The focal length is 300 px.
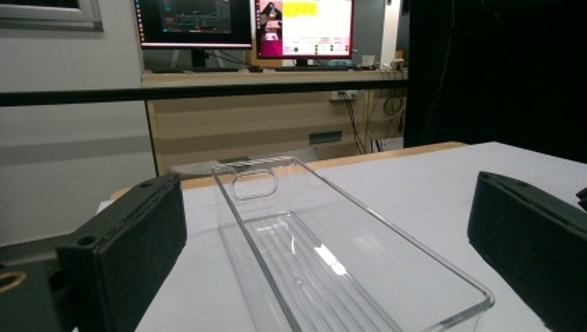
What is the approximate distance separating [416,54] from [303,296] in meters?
1.509

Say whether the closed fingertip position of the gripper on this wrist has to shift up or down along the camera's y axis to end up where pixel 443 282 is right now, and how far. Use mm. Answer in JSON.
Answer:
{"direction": "down", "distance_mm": 62}

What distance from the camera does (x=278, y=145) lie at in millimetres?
1658

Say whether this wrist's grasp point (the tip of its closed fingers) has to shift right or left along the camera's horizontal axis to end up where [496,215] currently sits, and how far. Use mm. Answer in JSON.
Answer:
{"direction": "right", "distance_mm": 47}

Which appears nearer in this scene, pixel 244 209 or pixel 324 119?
pixel 244 209

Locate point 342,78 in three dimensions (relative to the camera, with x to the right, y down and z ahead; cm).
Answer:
(26.0, -47.1, 161.3)

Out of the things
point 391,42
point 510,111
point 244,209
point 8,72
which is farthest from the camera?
point 391,42

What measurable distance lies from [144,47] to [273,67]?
0.725 meters

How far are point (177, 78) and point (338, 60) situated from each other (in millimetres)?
1099

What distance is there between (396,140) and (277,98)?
2.841 feet

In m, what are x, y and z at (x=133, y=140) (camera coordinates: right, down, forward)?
(-0.709, -0.112, 1.318)

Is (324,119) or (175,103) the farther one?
(324,119)

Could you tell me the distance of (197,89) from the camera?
1.087 m

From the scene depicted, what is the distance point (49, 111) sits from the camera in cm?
116.4

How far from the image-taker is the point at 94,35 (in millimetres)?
1143

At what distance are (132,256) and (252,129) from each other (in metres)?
1.522

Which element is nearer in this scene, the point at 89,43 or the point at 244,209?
the point at 244,209

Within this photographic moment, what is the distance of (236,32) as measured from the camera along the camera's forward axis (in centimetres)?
172.2

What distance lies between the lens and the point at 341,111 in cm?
171.3

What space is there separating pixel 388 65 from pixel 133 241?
2064mm

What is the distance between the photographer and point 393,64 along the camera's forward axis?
6.044ft

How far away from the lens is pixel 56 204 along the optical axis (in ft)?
4.184

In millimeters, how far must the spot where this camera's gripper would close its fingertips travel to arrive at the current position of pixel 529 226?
63

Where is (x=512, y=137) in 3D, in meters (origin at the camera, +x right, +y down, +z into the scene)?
(1.031, -0.133, 1.405)

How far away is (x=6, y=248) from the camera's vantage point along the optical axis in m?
1.250

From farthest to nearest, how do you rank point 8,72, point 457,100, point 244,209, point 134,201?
point 457,100
point 8,72
point 244,209
point 134,201

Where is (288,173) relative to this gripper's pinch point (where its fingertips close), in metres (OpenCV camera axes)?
(-0.016, 0.002, 0.245)
